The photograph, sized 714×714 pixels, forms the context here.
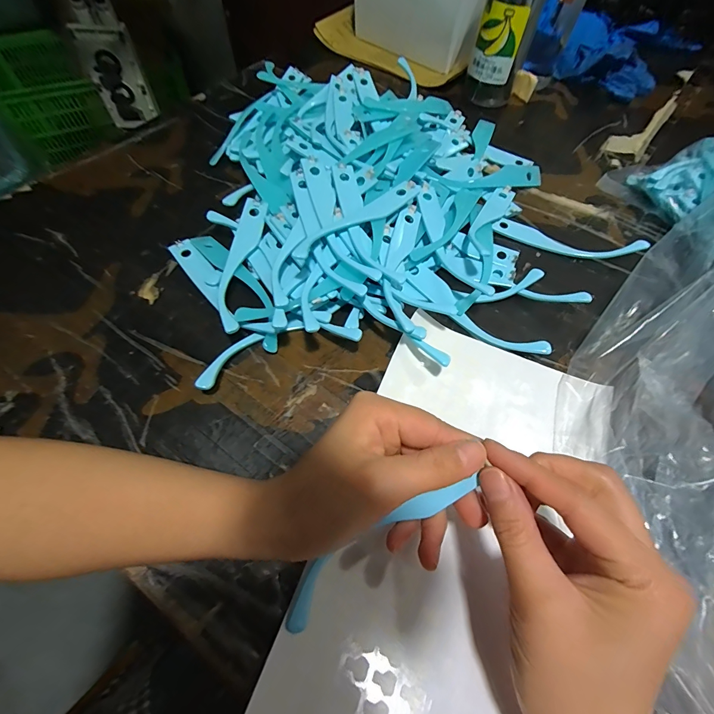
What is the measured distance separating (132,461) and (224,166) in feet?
1.04

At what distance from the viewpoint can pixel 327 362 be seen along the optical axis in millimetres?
276

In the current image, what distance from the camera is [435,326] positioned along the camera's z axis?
285mm

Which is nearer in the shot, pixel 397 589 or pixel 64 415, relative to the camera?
pixel 397 589

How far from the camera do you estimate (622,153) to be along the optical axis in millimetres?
414

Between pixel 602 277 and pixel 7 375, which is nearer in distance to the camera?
pixel 7 375

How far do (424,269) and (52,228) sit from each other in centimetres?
34.4

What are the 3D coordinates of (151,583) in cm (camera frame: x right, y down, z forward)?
(-11.8, 13.0, 20.3)

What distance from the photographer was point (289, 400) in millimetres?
260

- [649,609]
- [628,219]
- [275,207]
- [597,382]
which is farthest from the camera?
[628,219]

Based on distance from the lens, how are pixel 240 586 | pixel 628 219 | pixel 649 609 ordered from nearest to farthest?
pixel 649 609, pixel 240 586, pixel 628 219

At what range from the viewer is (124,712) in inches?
11.18

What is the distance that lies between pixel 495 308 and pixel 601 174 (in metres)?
0.24

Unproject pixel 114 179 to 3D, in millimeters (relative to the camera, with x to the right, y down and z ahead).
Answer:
(-243, -178, 354)

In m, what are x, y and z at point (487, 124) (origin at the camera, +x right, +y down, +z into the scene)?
(0.155, -0.275, 0.418)

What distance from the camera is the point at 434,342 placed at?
0.915ft

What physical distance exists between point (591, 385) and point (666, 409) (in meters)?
0.04

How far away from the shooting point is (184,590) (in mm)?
202

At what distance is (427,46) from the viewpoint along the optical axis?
47.2 cm

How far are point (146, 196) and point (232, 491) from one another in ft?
1.05

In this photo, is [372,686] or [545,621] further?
[372,686]

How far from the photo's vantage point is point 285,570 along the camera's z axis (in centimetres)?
20.8

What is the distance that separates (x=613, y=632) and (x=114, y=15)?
3.453 ft
